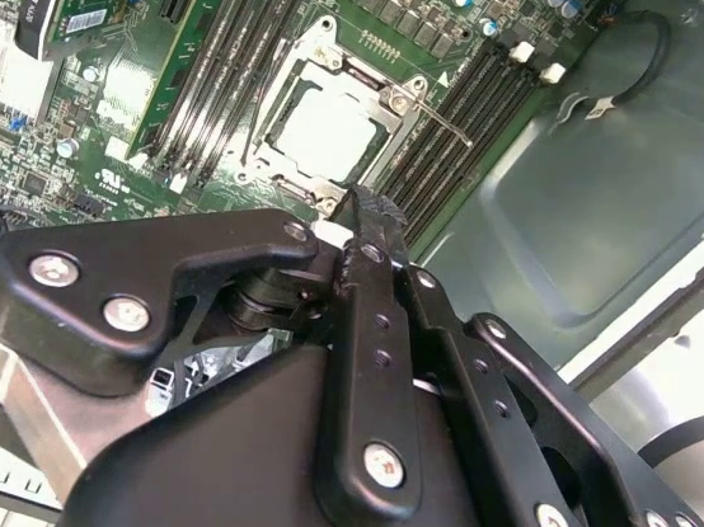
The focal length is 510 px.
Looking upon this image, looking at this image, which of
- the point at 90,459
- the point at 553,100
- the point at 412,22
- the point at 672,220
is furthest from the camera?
the point at 553,100

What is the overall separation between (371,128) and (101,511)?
23.9 centimetres

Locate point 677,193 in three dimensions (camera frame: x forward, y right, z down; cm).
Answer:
(17.2, 10.9, -2.4)

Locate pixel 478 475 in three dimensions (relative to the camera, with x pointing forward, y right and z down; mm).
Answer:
(75, 18, 31)

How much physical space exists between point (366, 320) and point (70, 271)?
0.048 meters

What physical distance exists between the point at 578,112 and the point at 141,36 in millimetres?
219

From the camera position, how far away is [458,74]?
26.0 centimetres

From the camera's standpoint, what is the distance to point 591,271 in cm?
19.3

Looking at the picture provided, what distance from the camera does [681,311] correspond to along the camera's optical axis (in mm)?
157

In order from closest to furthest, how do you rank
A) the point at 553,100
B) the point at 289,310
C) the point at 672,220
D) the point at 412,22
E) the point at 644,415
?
the point at 289,310 < the point at 672,220 < the point at 412,22 < the point at 553,100 < the point at 644,415

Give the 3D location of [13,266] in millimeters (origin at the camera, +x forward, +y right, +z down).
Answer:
(65, -45, 0)

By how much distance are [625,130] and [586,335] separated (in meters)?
0.098

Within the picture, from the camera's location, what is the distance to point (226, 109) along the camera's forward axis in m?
0.263

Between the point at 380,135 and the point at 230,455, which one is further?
the point at 380,135

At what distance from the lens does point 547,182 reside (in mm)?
245

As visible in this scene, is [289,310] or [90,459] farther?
[289,310]

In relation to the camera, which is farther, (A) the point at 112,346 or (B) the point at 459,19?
(B) the point at 459,19

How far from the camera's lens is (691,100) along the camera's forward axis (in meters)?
0.186

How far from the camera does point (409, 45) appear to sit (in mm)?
251

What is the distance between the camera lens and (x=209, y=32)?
9.47 inches

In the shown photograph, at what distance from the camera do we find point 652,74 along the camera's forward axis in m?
0.207

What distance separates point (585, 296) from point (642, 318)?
0.032m

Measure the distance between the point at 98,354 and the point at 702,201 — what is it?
0.175 m
